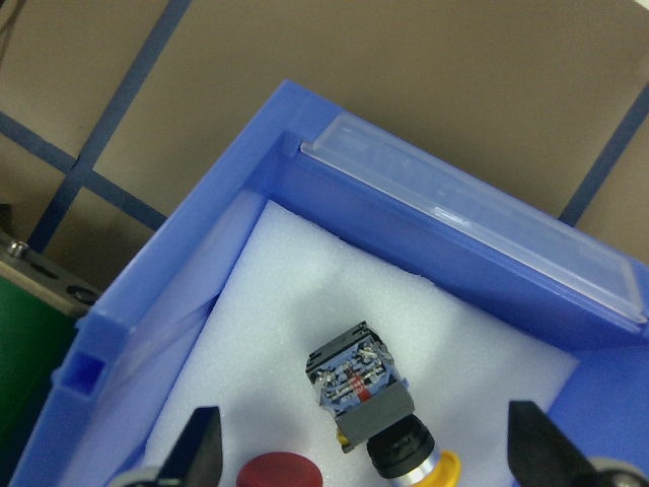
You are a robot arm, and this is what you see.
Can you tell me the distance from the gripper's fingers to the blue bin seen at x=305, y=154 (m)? My estimate: 0.101 meters.
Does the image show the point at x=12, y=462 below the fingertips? Yep.
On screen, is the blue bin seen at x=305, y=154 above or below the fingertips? In the photo, the blue bin seen at x=305, y=154 is above the fingertips.
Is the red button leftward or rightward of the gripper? It's left for the red button.
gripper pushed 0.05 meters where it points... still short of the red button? Yep
